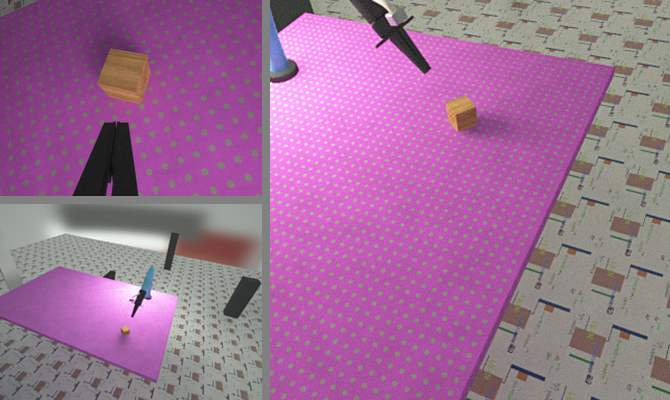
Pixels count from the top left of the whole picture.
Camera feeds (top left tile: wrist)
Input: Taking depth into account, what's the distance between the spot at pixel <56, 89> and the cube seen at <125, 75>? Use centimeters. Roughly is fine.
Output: 13
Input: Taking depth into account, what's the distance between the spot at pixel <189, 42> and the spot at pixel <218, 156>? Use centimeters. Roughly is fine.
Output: 17
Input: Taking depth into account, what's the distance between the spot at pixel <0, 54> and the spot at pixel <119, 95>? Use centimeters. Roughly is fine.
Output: 26
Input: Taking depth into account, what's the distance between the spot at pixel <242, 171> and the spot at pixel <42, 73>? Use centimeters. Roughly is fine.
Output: 32
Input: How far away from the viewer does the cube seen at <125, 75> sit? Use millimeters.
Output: 203
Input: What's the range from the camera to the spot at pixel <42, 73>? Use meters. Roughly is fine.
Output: 0.29
